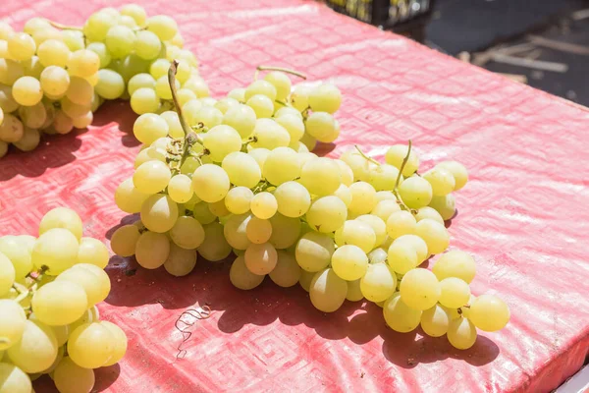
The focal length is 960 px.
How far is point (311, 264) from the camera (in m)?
0.500
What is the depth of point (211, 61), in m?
0.769
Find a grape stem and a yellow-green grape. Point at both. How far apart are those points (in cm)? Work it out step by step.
Grape stem: at (278, 69), depth ≈ 62.1 cm
Yellow-green grape: at (60, 303), depth ≈ 42.3 cm
Offset in the image plane ≈ 16.0 cm
Depth offset = 62.1 − 42.3 = 19.8 cm
Straight-line distance = √(offset in the image plane² + depth offset²) = √(16.0² + 19.8²) = 25.5 cm
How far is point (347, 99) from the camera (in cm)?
72.3
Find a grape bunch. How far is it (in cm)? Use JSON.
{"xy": [299, 209], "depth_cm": 49.6}
